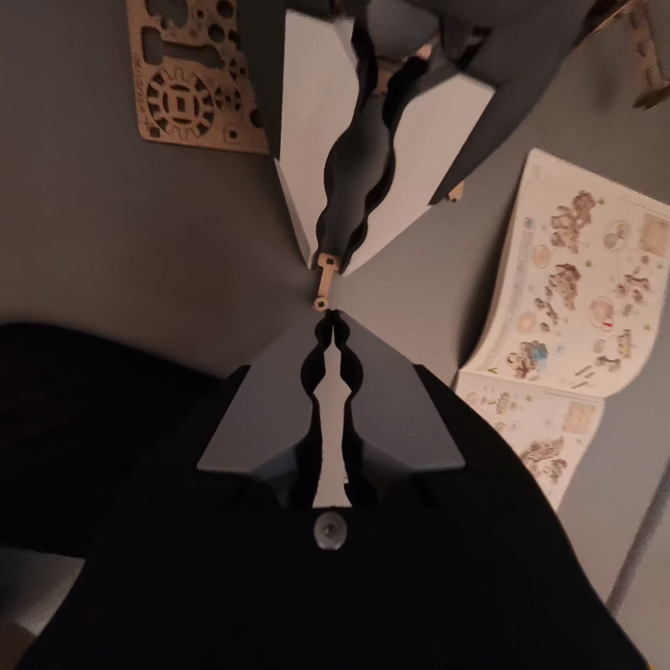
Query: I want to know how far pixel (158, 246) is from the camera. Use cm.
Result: 15.4
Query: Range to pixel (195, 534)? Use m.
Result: 0.050
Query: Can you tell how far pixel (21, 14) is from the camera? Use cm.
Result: 12.4
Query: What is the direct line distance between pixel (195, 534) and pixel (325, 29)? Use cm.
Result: 12.8
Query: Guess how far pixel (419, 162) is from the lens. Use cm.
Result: 10.6
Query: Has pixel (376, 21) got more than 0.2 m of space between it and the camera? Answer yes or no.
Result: no
